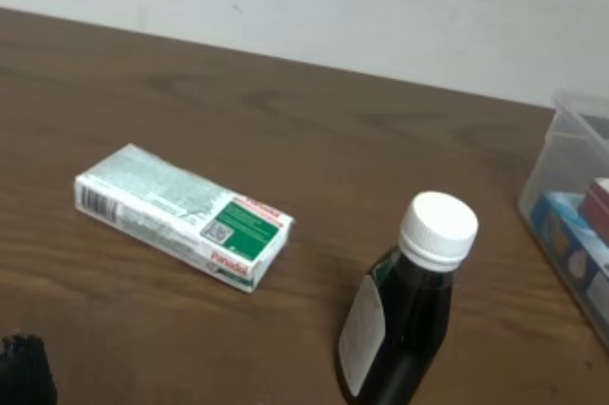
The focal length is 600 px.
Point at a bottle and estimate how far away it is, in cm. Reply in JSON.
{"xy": [398, 316], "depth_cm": 25.9}
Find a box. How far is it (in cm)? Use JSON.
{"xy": [208, 224], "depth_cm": 33.4}
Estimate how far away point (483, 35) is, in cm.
62.7
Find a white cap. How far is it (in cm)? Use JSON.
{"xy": [439, 226], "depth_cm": 24.3}
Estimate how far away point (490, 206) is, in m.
0.482
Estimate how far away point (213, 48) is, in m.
0.605
